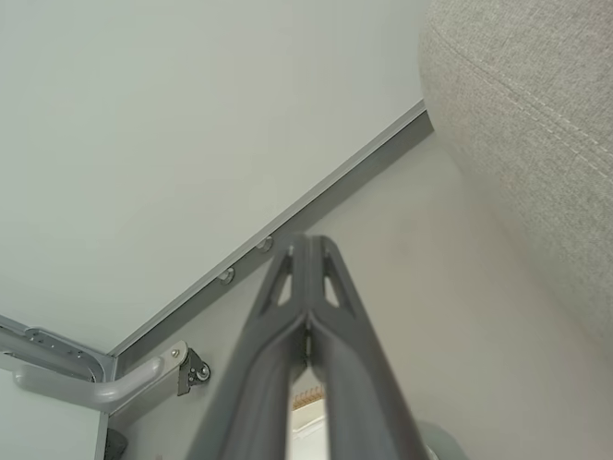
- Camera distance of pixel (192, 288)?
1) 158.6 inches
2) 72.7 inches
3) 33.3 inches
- 3
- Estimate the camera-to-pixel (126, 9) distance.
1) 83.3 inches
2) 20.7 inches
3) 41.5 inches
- 2
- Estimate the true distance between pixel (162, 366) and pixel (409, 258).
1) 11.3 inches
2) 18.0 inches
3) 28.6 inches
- 2
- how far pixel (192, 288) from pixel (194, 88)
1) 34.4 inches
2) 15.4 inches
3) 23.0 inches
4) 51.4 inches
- 2
